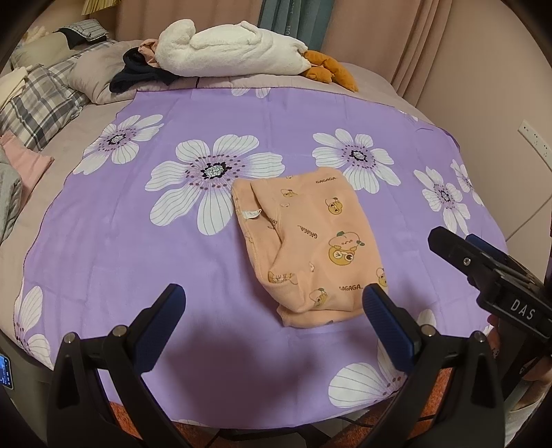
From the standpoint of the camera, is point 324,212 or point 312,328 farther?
point 324,212

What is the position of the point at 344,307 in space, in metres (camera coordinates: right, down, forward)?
(0.078, 0.093, 0.222)

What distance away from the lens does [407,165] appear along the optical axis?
50.3cm

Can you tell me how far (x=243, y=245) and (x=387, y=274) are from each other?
8.42 inches

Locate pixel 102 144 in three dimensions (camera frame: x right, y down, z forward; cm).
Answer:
(-41.6, -19.5, 35.2)

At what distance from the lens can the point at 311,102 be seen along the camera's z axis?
56.2cm

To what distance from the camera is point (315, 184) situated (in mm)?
326

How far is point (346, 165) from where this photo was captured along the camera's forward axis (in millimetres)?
434

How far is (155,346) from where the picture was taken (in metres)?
0.070

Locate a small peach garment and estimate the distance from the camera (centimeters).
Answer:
(311,248), 24.2 centimeters

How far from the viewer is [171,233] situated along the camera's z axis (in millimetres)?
260

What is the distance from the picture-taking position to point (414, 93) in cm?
115.5

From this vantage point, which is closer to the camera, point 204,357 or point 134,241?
point 204,357

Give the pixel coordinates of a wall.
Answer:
[500, 69]

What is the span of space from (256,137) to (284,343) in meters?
0.400

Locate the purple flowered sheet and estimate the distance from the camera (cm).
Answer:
[138, 241], 24.1 cm

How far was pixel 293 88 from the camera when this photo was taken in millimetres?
556

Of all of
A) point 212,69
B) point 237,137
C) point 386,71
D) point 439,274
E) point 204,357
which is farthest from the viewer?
point 386,71

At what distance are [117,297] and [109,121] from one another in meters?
0.542

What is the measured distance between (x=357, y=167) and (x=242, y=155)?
25.3 centimetres

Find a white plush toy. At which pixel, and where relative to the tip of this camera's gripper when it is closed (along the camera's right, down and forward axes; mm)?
(235, 52), offset (-120, -538, 323)
